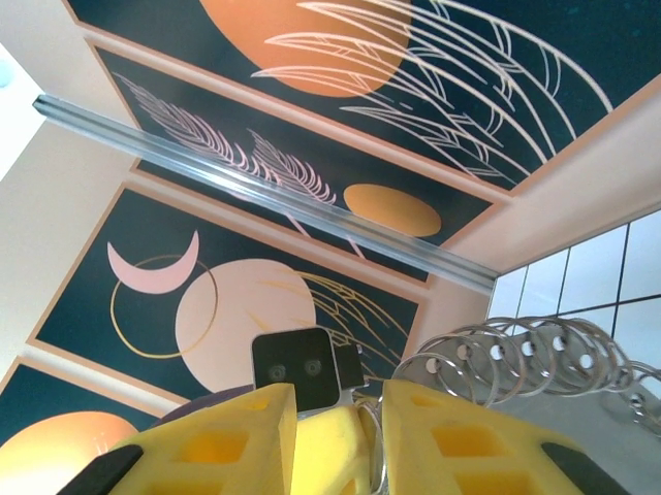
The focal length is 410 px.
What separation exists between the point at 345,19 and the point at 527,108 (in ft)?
0.648

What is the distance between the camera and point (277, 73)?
19.21 inches

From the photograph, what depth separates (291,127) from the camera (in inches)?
23.01

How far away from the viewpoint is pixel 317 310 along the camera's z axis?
76.0 cm

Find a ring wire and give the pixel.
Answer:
[378,454]

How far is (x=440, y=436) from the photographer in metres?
0.069

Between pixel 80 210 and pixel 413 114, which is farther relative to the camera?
pixel 80 210

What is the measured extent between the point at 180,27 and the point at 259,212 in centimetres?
37.5

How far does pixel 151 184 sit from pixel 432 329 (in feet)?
1.991

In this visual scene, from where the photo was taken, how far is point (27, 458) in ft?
2.093

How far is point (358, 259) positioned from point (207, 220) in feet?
0.988

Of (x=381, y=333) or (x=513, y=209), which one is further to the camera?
(x=381, y=333)

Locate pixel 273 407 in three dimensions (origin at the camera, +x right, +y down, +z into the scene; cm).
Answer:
(-1.1, 2.9, 7.6)

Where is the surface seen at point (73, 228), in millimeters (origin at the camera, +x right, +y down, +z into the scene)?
(-472, -43, 745)

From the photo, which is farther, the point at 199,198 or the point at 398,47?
the point at 199,198

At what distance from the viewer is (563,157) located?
1.442ft

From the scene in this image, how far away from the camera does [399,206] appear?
0.689m

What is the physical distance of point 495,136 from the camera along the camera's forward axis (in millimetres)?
451
